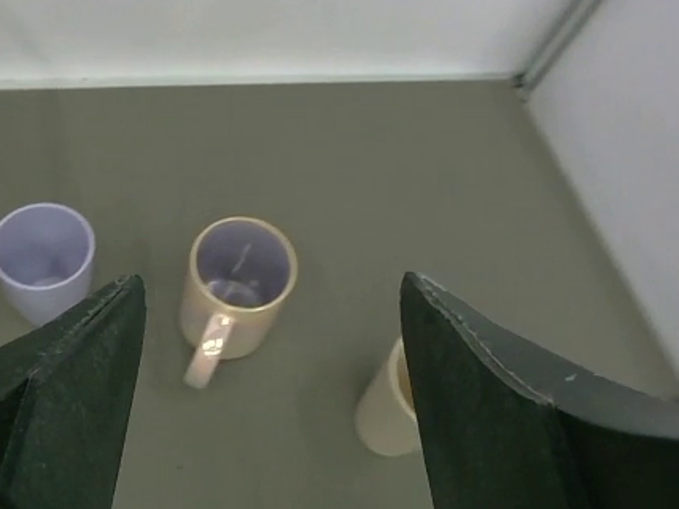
When the beige tumbler at pixel (387, 404) is spotted after the mug at pixel (240, 285) during a straight side-to-side glance across the photo, toward which side, left or right, is the glance moving? right
Which object has less sideways clearance from the picture's left border, the beige tumbler at pixel (387, 404) or the mug at pixel (240, 285)? the mug
Pulling a blind down over this picture from the top, which disappears first: the beige tumbler at pixel (387, 404) or the mug at pixel (240, 285)? the mug
